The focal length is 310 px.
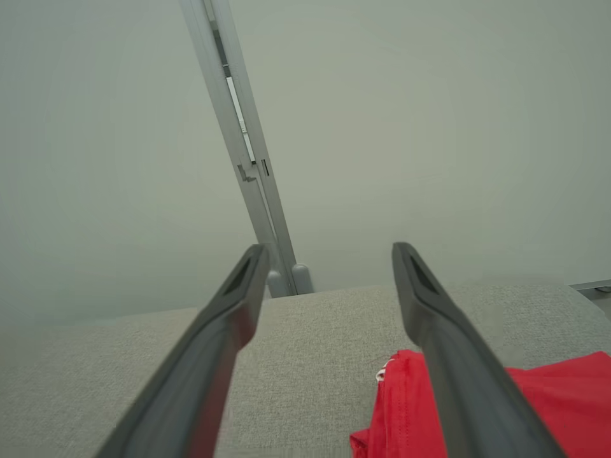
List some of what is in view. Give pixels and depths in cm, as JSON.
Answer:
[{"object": "folded garment", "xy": [405, 406], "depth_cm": 21.6}]

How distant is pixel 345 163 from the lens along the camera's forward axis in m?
0.588

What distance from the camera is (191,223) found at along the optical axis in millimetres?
667

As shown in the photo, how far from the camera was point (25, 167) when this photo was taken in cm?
62.5

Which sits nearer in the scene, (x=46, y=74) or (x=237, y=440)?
(x=237, y=440)

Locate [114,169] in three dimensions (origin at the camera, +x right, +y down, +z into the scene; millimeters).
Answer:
(-373, -117, 621)

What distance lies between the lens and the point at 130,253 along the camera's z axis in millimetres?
706

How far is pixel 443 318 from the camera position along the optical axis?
7.7cm

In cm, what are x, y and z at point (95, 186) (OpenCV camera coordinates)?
(-42.4, -8.7, 63.8)

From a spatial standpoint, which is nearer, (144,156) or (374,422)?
(374,422)

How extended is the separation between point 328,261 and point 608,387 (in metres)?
0.521

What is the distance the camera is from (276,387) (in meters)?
0.293

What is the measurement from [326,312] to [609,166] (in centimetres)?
64.1

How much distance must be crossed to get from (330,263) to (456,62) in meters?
0.448

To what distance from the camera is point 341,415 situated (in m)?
0.258

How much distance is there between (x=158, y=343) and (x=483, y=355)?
40.1cm

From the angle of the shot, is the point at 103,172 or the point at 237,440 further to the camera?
the point at 103,172

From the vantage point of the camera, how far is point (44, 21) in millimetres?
510
